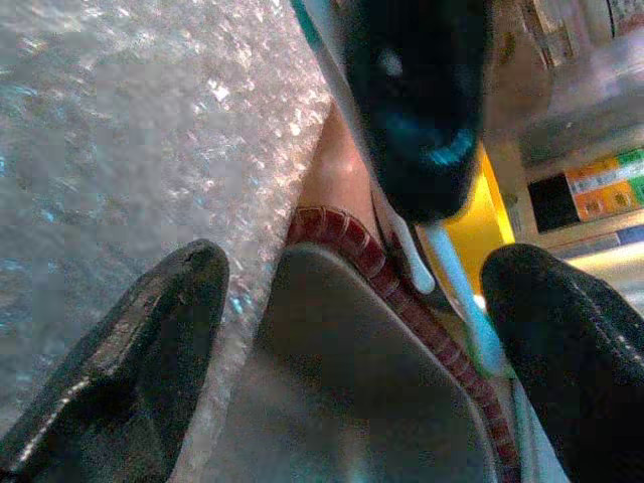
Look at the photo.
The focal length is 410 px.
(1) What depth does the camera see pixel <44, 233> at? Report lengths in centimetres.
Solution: 7.8 centimetres, roughly.
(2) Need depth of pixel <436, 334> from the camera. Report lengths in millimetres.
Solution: Around 284 millimetres.
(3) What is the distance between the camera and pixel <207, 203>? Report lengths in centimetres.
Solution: I'd estimate 11.2 centimetres.
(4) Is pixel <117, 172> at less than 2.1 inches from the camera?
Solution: No
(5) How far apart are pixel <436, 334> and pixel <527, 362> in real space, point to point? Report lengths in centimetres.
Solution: Roughly 21.3 centimetres.
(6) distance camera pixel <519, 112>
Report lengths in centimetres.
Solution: I'd estimate 38.6 centimetres.
